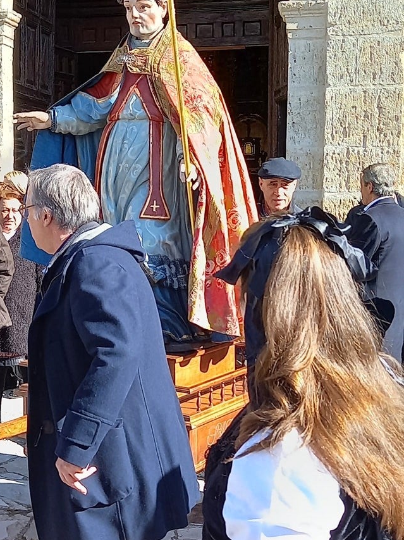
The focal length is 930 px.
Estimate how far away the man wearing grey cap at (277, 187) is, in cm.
469.1
